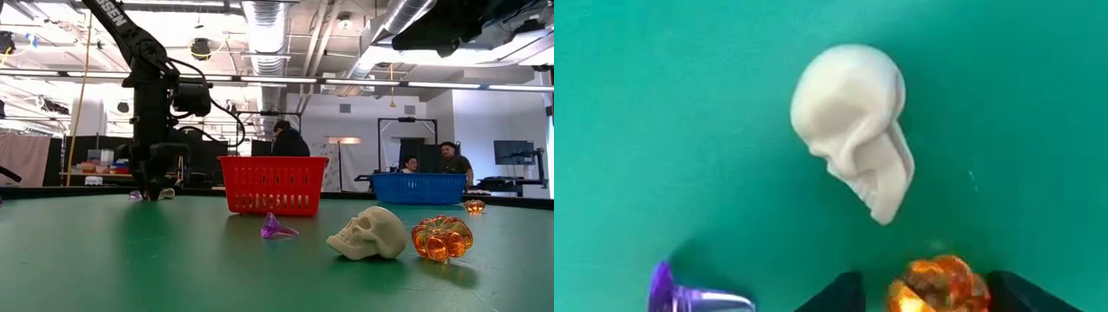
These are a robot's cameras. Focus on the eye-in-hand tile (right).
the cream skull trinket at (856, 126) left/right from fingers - left by 1.5 centimeters
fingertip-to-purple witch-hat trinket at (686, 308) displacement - left by 5.5 centimeters / down by 0.0 centimeters / back by 0.6 centimeters
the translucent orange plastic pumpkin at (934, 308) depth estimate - 10.1 centimeters
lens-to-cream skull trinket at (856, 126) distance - 8.6 centimeters
